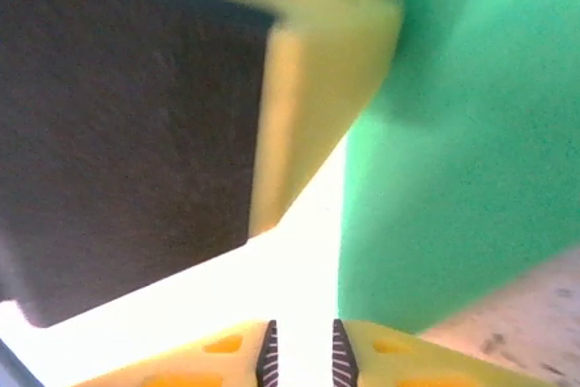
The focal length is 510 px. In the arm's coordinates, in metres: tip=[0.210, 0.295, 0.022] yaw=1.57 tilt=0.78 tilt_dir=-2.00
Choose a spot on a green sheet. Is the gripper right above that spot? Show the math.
Green sheet: at (541, 109)
Spot straight below the gripper: (358, 314)
Gap right in the image ≈ 0.033 m
Gap up in the image ≈ 0.044 m
Image right, in the arm's axes = (cos(yaw), sin(yaw)) = (cos(1.57), sin(1.57)) = (0.001, 1.000)
Image up, in the arm's axes = (-sin(yaw), cos(yaw)) = (-1.000, 0.001)
Move = gap right × image right + gap up × image up = 0.033 × (0.001, 1.000) + 0.044 × (-1.000, 0.001) = (-0.044, 0.033) m
New position = tip + move = (0.210, 0.295) + (-0.044, 0.033) = (0.166, 0.328) m
Distance to move = √((-0.044)² + 0.033²) = 0.055 m
Lined up (within 0.02 m)? 0.055 ≥ 0.02, so no
